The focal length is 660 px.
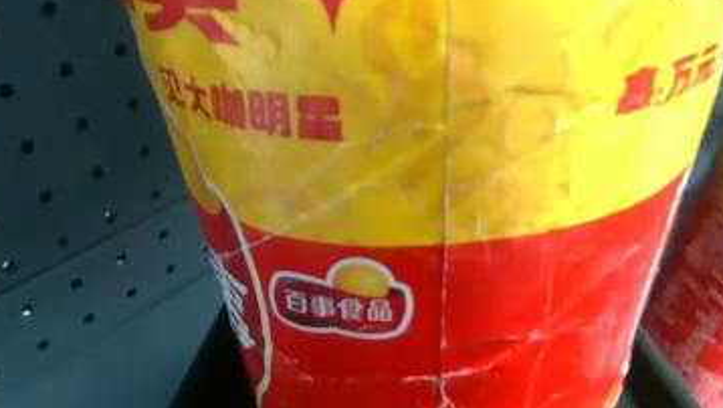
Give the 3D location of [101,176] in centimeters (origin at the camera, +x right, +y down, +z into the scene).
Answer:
(-11.7, -1.2, 29.9)

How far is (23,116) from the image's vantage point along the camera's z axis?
0.26 m

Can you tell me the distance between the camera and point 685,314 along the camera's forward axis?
18.8cm

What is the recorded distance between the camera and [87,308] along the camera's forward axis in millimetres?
320

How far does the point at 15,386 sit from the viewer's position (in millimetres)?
303

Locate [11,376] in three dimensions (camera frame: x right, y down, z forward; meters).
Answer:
(-0.163, 0.080, 0.299)

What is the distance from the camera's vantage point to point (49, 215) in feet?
0.94

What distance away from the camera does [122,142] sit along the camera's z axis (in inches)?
11.76

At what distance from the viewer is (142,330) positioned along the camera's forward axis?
341 mm

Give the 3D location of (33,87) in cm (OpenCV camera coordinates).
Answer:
(-12.7, -4.5, 25.9)

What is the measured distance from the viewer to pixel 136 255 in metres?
0.33

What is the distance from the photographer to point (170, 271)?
35.3 centimetres
